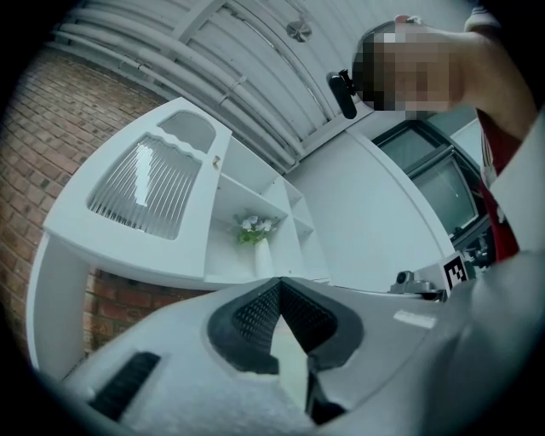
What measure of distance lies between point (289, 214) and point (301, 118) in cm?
140.2

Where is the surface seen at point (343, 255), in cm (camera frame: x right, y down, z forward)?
(52.8, 30.3, 89.4)

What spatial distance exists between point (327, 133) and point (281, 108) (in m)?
0.620

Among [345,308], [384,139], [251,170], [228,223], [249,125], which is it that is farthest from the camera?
[384,139]

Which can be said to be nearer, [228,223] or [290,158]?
[228,223]

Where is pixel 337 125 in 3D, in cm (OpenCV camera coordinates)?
(76.4, -110.5, 127.7)

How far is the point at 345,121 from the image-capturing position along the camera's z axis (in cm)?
122.1

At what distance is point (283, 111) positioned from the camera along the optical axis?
1256 millimetres

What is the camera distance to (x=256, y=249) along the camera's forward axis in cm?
54.8

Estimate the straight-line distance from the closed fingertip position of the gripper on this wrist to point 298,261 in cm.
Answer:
45.2

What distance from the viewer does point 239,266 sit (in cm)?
55.9

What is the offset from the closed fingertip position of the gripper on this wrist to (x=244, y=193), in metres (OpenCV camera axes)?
(-0.122, -0.140, 0.368)

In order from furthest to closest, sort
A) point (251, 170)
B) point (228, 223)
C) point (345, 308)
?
point (251, 170), point (228, 223), point (345, 308)

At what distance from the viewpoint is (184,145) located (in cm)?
29.5

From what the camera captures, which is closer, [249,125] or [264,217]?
[264,217]

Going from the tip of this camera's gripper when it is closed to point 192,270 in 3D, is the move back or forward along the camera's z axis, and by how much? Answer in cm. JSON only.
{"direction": "forward", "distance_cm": 8.5}

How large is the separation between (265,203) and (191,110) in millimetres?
540

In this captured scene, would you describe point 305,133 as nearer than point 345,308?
No

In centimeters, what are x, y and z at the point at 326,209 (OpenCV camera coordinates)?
(48.4, -6.9, 114.8)

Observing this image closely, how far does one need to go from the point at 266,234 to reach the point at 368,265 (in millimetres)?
754

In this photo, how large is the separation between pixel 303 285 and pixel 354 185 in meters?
1.227

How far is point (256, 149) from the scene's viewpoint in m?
1.257

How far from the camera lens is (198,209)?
0.849 ft

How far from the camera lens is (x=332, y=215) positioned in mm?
1085

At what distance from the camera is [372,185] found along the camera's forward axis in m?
0.926

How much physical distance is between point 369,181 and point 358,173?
0.142 meters

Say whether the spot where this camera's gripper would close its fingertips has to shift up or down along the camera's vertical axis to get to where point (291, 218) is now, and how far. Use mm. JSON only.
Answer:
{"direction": "up", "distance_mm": 43}
